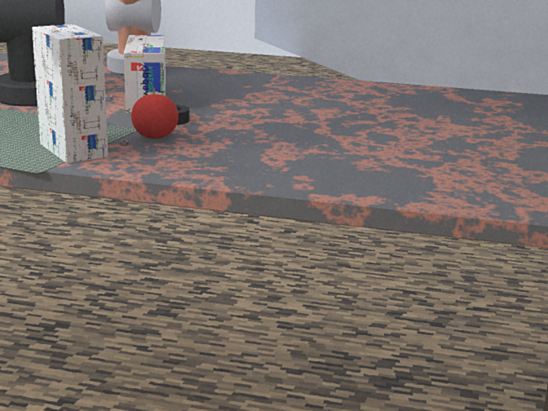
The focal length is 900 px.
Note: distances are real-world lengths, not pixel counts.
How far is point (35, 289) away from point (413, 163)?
1581 millimetres

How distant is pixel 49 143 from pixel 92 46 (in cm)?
15.8

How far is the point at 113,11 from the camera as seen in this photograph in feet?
5.49

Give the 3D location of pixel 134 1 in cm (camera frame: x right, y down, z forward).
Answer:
(-25.8, -37.7, 166.6)

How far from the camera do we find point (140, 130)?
1284 millimetres

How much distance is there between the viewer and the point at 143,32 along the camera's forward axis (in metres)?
1.70

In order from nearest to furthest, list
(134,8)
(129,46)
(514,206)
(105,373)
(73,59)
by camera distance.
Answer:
(514,206) < (73,59) < (129,46) < (134,8) < (105,373)

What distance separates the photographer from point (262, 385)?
207.5cm

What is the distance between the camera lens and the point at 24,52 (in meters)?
1.46

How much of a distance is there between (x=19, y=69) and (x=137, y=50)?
206 mm

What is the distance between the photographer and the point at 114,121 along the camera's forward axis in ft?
4.55

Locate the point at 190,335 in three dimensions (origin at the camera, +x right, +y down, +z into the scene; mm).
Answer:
(-212, 330, 2290)

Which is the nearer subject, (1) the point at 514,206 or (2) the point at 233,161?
(1) the point at 514,206

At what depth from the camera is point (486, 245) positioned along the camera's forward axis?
114.16 inches

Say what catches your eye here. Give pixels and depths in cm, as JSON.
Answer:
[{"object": "box", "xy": [143, 68], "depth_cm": 141.5}]

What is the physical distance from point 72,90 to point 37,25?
33.2cm

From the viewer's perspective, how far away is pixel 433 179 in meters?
1.16
